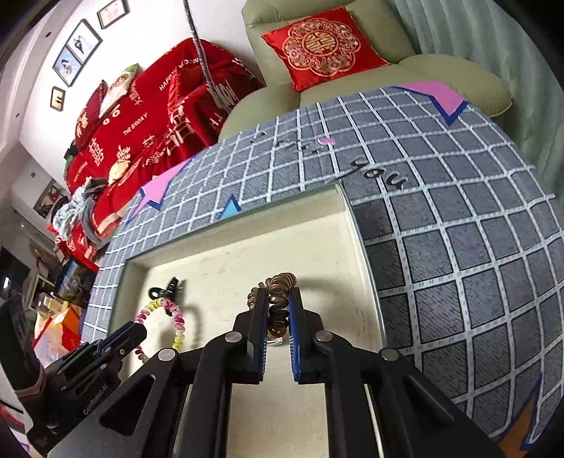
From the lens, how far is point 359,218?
173mm

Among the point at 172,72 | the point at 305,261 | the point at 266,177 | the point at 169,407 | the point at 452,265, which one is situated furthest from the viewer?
the point at 172,72

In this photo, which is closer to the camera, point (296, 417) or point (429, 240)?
point (296, 417)

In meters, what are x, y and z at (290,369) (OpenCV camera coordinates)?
(0.010, 0.088, 0.131)

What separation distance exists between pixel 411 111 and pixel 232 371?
1.127 feet

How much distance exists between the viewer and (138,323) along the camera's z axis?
0.168 meters

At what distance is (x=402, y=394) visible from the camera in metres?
0.043

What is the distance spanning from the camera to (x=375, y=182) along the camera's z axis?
0.606 ft

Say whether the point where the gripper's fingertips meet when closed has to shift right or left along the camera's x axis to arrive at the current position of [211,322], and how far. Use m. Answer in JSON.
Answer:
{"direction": "left", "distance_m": 0.059}

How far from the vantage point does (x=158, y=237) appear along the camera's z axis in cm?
30.5

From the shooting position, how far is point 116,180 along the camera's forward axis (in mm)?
1287

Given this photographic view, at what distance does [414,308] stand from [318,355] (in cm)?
9.1

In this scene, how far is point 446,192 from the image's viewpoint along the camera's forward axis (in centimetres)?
14.6

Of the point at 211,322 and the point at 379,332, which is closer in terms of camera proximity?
the point at 379,332

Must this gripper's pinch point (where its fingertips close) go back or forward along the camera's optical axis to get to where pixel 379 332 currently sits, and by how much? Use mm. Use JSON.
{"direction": "back", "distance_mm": 32}

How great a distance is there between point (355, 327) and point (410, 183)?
136mm

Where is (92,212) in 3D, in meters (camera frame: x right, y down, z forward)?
(-1.454, -0.223, 1.255)

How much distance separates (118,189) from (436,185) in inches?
60.16

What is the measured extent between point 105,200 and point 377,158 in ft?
5.452

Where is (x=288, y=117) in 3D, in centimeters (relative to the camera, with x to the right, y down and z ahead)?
(2.2, -21.4, 33.3)

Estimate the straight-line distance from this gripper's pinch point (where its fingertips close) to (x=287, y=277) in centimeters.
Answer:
1.6

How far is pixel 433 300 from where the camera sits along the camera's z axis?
4.48 inches

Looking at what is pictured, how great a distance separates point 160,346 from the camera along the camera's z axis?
0.186 m

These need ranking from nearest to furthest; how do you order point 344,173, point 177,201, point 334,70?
point 344,173
point 177,201
point 334,70

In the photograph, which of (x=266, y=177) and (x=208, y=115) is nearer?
(x=266, y=177)

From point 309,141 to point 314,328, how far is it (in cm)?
24.8

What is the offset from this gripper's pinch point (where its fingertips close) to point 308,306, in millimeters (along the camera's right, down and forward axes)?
(23, 11, 22)
